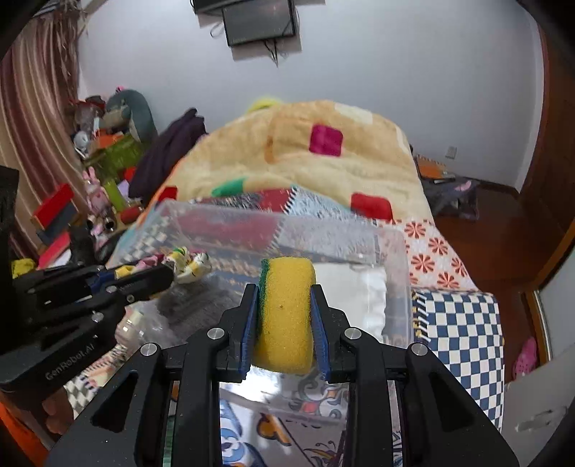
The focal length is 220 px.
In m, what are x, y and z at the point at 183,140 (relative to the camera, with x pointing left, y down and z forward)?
(0.356, -0.357, 0.701)

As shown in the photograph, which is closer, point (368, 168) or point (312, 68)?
point (368, 168)

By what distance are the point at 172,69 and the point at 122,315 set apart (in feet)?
5.441

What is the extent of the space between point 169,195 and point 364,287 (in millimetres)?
566

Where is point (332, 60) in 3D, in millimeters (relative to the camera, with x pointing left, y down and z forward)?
(-293, -1007, 938)

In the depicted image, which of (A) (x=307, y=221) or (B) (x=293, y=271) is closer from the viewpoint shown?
(B) (x=293, y=271)

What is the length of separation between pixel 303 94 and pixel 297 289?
135.6 cm

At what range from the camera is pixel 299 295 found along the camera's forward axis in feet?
0.368

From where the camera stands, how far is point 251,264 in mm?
253

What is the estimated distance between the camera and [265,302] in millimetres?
112

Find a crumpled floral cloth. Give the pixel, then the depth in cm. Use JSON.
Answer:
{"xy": [190, 264], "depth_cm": 17.5}

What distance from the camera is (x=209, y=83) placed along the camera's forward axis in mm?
1134

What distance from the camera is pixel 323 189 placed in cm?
44.1

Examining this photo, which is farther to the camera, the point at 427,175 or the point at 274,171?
the point at 427,175

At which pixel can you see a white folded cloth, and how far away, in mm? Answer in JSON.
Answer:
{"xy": [355, 298], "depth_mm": 167}

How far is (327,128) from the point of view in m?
0.522

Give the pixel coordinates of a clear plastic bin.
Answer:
(399,272)

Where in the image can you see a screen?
(259, 21)

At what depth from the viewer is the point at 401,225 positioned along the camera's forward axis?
1.189 ft

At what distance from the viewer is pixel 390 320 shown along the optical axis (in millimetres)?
146

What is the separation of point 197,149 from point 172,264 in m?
0.619
